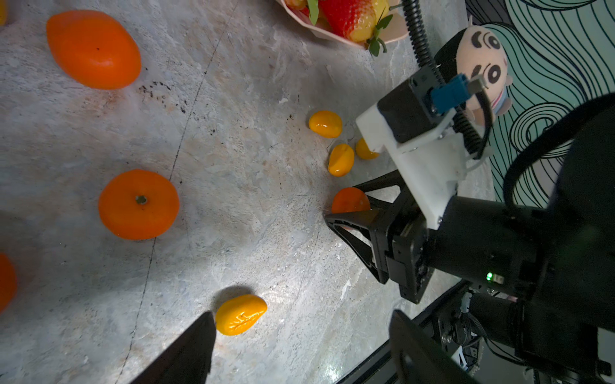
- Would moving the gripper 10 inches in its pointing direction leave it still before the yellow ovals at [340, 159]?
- No
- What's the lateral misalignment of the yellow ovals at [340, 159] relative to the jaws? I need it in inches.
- Right: 1.6 inches
